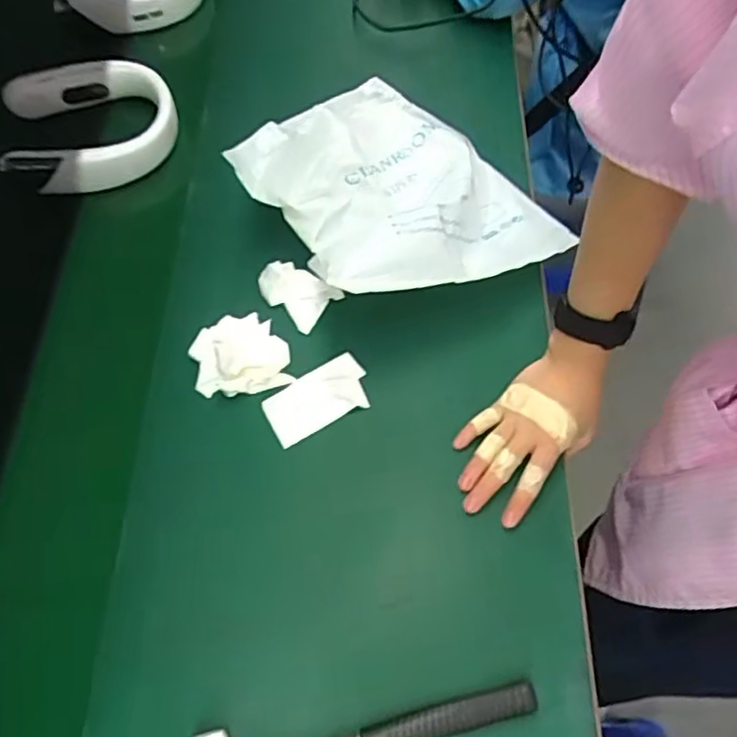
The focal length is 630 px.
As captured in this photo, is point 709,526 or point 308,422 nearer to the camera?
point 709,526

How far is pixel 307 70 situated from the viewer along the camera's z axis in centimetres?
113.5

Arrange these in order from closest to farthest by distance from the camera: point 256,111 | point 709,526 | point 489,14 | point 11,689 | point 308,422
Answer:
point 709,526
point 308,422
point 11,689
point 489,14
point 256,111

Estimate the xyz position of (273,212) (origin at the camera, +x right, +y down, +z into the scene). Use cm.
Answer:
(-9.7, -15.7, 63.1)

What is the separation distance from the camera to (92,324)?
0.622m

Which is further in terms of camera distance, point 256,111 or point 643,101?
point 256,111

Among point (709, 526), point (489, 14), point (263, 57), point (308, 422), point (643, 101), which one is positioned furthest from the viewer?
point (263, 57)

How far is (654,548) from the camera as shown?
0.484 m

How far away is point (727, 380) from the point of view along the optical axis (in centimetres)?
42.4

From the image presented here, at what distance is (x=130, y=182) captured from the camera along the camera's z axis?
74.0 cm

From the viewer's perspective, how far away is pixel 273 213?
632mm

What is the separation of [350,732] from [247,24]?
3.161 feet

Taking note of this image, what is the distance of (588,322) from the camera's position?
51.9cm

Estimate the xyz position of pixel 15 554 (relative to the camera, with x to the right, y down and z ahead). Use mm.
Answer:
(-392, 206, 670)

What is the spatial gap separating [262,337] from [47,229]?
1.136 ft

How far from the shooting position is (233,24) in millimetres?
953

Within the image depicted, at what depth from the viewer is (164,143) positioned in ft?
2.396

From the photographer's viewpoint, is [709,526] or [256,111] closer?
[709,526]

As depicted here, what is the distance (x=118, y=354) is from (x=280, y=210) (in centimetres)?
22.5

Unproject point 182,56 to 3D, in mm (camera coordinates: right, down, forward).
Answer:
(-287, -478, 956)

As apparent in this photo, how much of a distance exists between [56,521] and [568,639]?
0.544 meters

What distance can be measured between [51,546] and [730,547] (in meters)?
0.654

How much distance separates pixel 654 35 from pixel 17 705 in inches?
31.31
